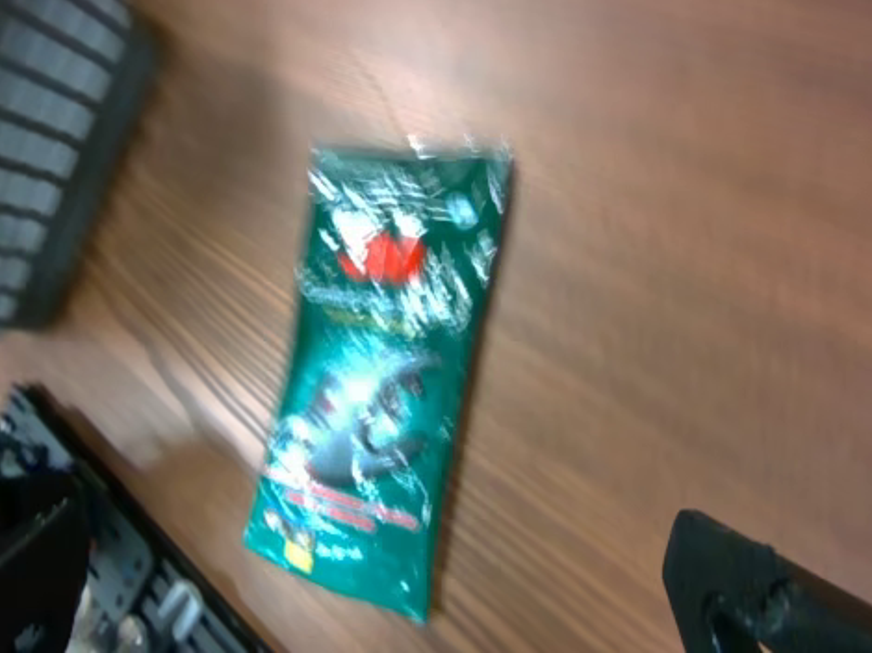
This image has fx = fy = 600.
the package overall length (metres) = 0.295
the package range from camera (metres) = 0.396
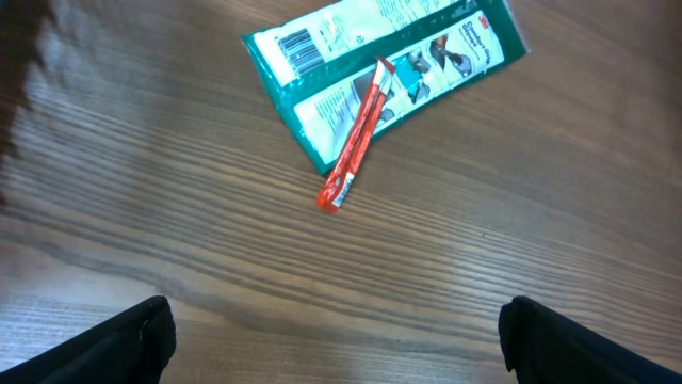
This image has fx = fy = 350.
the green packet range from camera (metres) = 0.358
